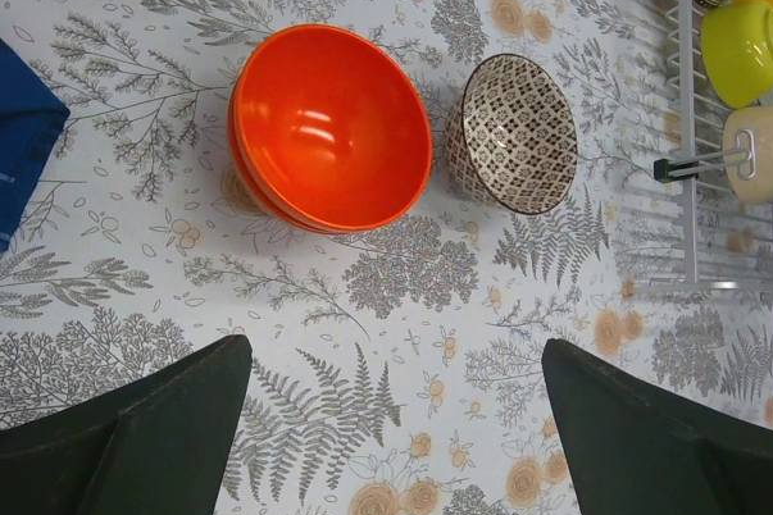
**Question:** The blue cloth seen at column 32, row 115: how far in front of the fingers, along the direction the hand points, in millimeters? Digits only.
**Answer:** 142

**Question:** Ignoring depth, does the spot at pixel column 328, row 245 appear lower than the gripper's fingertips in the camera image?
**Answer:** no

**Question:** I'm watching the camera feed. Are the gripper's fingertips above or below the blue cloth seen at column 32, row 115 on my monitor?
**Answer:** below

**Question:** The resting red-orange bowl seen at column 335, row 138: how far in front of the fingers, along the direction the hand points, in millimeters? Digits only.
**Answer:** 179

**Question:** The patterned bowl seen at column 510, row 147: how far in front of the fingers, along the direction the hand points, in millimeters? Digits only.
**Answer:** 274

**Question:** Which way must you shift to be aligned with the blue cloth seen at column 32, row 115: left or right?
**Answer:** left

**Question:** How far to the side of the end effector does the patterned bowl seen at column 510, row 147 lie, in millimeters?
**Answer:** right: 91

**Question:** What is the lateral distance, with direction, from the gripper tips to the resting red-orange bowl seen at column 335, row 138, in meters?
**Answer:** left: 0.039

